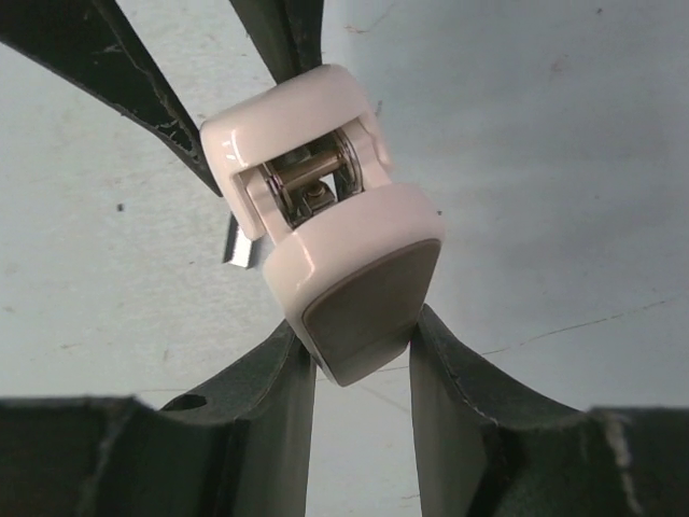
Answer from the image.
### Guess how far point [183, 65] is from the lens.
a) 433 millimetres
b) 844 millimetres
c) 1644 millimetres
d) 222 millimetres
d

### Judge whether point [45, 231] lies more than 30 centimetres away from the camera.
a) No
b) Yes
a

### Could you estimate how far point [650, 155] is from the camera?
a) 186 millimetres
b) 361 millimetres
a

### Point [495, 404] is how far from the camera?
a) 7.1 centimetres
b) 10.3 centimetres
a

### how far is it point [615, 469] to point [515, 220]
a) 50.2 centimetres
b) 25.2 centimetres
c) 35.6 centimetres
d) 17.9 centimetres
d

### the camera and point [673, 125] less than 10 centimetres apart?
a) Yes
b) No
b

